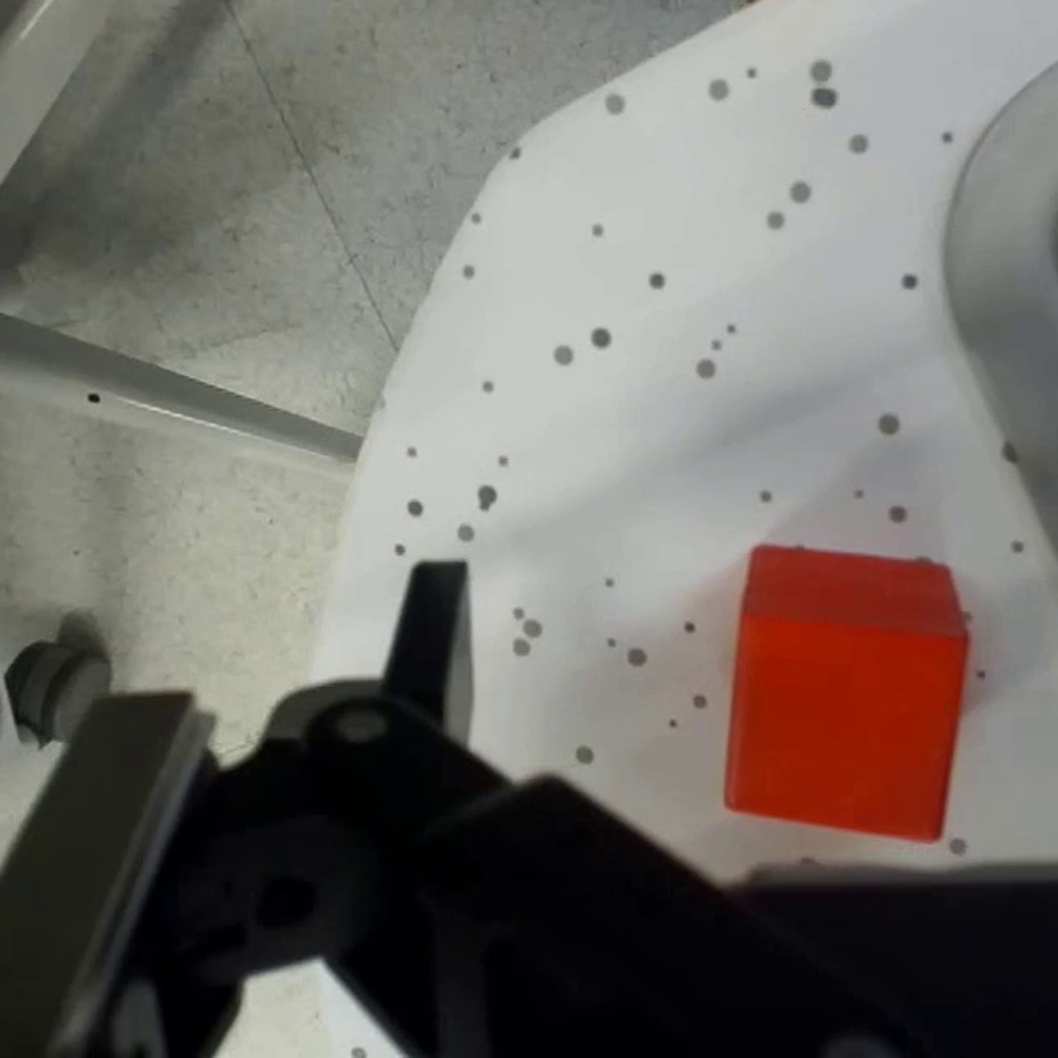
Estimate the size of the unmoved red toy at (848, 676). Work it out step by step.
True size ~ 3.9 cm
Opposite edges: (829, 828), (865, 552)
Apparent size = sqrt((865 - 829)**2 + (828 - 552)**2) = 278 px
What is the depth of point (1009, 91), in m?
0.157
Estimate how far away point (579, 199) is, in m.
0.173
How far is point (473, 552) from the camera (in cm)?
19.1
